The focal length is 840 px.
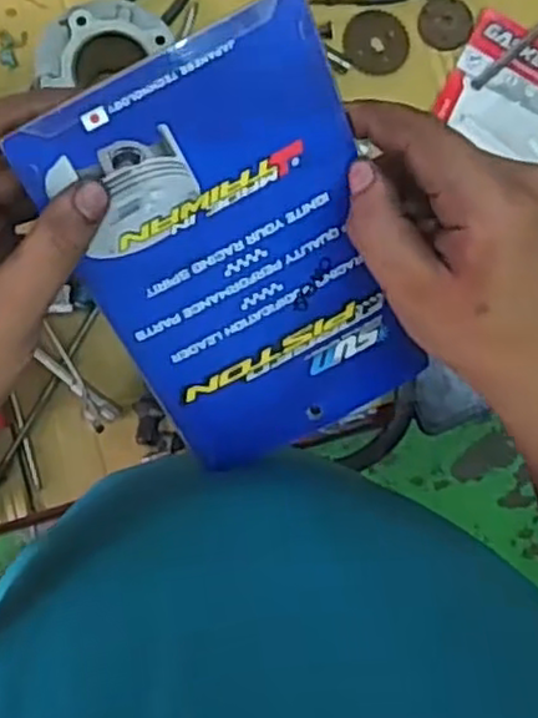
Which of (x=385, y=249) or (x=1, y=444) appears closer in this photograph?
(x=385, y=249)

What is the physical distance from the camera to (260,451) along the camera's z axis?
423mm

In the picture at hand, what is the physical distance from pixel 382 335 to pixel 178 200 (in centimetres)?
12.8

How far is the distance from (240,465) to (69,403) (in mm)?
340

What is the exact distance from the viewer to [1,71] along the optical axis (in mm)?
720

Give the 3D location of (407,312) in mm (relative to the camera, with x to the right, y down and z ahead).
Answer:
(58, -20, 356)

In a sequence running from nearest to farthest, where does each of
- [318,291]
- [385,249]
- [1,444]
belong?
[385,249], [318,291], [1,444]

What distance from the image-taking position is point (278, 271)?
1.208ft

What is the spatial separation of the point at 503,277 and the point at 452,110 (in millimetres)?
507

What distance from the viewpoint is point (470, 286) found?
0.335 meters

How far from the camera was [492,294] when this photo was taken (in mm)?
333

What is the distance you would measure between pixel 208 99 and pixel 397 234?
92 mm

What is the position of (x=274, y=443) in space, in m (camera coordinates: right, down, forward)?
(0.002, 0.042, 0.424)

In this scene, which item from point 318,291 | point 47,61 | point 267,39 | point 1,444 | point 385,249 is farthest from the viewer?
point 1,444

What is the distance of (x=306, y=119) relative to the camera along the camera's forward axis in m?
0.333

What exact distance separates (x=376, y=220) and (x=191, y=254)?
7.7cm

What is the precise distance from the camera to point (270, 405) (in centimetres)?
41.1

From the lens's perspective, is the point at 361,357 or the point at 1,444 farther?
the point at 1,444

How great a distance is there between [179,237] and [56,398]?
417 millimetres

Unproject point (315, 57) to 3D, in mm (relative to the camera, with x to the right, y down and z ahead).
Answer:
(18, -116, 321)

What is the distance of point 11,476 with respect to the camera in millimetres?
719

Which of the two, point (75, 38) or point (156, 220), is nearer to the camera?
point (156, 220)

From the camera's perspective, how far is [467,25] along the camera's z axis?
797 mm
